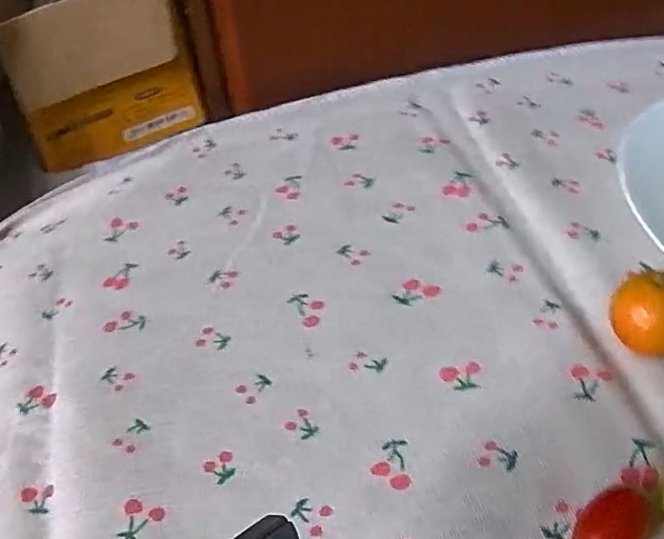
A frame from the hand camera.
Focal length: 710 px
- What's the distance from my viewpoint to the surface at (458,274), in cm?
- 27.3cm
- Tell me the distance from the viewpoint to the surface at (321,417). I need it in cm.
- 23.2cm
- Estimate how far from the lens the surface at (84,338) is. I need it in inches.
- 10.9in
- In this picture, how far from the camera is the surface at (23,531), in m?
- 0.212m
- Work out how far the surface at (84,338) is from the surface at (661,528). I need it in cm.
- 22.3cm
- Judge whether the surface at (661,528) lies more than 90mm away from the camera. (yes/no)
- yes
